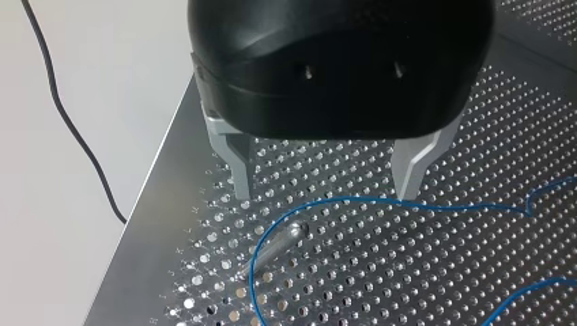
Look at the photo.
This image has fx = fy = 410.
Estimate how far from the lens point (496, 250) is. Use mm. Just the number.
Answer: 470
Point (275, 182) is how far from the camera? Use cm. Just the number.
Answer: 41.7
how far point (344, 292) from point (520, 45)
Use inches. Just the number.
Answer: 18.7
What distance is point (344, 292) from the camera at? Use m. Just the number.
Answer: 0.398
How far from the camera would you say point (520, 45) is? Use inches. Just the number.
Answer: 24.3
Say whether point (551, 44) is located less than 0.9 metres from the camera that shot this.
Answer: yes
